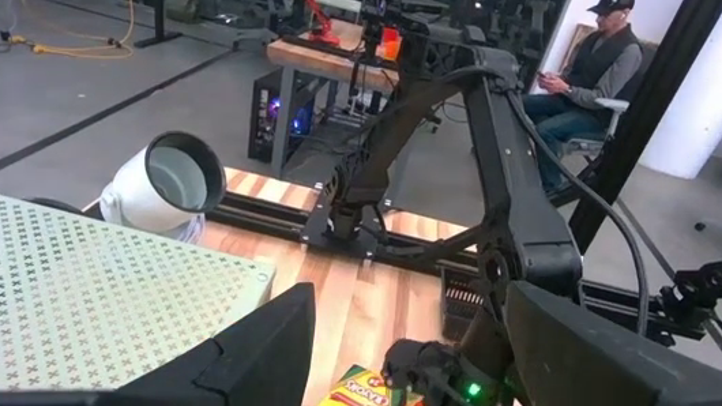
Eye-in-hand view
Measured from the camera, point (444, 320) is 61.1 cm away.
In the comparison between point (605, 17) and point (545, 293), the closer to the camera is point (545, 293).
In camera coordinates, point (294, 175) has a depth of 248.2 cm.
